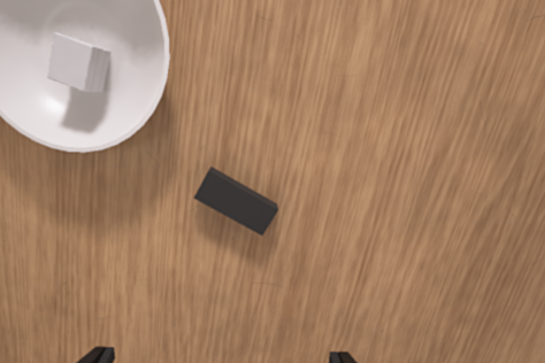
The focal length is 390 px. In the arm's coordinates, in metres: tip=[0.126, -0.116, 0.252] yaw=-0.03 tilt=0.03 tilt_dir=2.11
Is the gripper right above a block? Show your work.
Block: at (236, 201)
Going straight down, the gripper lands at: (241, 199)
Error right in the image ≈ -0.004 m
Error up in the image ≈ -0.002 m
Image right, in the arm's axes = (cos(yaw), sin(yaw)) = (cos(-0.03), sin(-0.03)) = (1.000, -0.030)
Image up, in the arm's axes = (-sin(yaw), cos(yaw)) = (0.030, 1.000)
Move = error right × image right + error up × image up = -0.004 × (1.000, -0.030) + (-0.002) × (0.030, 1.000) = (-0.004, -0.002) m
Goal = tip + move = (0.126, -0.116) + (-0.004, -0.002) = (0.122, -0.118) m
Distance to move = √((-0.004)² + (-0.002)²) = 0.004 m
Lined up (within 0.02 m)? 0.004 < 0.02, so yes
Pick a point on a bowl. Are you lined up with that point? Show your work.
Bowl: at (78, 8)
Going straight down, the gripper lands at: (241, 199)
Error right in the image ≈ -0.115 m
Error up in the image ≈ 0.131 m
Image right, in the arm's axes = (cos(yaw), sin(yaw)) = (cos(-0.03), sin(-0.03)) = (1.000, -0.030)
Image up, in the arm's axes = (-sin(yaw), cos(yaw)) = (0.030, 1.000)
Move = error right × image right + error up × image up = -0.115 × (1.000, -0.030) + 0.131 × (0.030, 1.000) = (-0.111, 0.134) m
Goal = tip + move = (0.126, -0.116) + (-0.111, 0.134) = (0.015, 0.018) m
Distance to move = √((-0.111)² + 0.134²) = 0.174 m
Lined up (within 0.02 m)? 0.174 ≥ 0.02, so no
